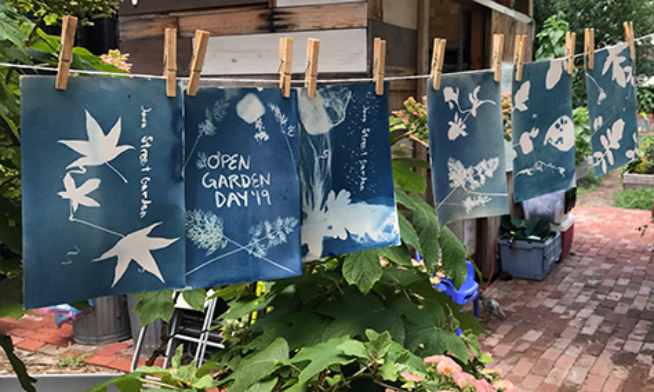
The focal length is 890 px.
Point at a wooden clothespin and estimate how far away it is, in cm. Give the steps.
Position in the image: (65, 51)
Edge pixels: (61, 89), (71, 17)
Apparent size = √((71 − 61)² + (89 − 17)²) = 73 px
Actual size ≈ 7.9 cm
Distance from the camera = focal length × actual size ÷ apparent size = 890 × 7.9 ÷ 73 = 96.3 cm
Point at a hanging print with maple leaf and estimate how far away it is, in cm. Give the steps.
Position in the image: (101, 189)
Edge pixels: (98, 294), (104, 79)
Apparent size = √((104 − 98)² + (294 − 79)²) = 215 px
Actual size ≈ 24.4 cm
Distance from the camera = focal length × actual size ÷ apparent size = 890 × 24.4 ÷ 215 = 101.0 cm
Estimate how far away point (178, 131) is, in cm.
105.1
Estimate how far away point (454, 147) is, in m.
1.340
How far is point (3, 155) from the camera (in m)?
1.096
